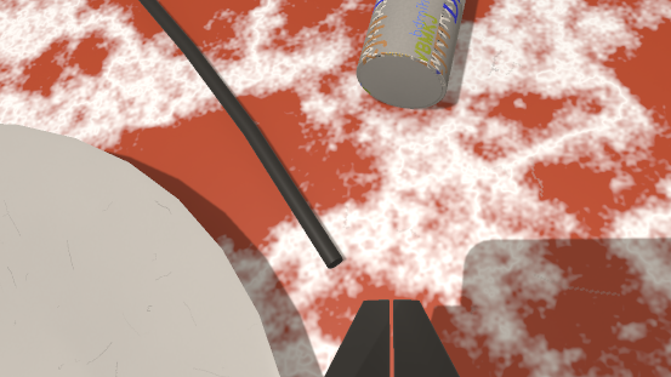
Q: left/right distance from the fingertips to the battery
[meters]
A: right by 0.007m
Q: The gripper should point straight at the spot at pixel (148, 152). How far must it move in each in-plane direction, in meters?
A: left by 0.074m and up by 0.008m
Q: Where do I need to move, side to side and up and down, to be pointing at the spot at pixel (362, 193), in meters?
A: left by 0.008m and up by 0.000m
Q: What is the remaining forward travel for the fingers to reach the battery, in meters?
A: 0.070m
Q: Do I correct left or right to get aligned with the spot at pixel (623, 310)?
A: right
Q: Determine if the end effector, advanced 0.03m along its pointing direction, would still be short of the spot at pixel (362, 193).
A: yes
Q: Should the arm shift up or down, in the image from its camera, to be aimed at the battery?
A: up
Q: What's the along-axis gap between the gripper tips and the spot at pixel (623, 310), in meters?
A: 0.033m
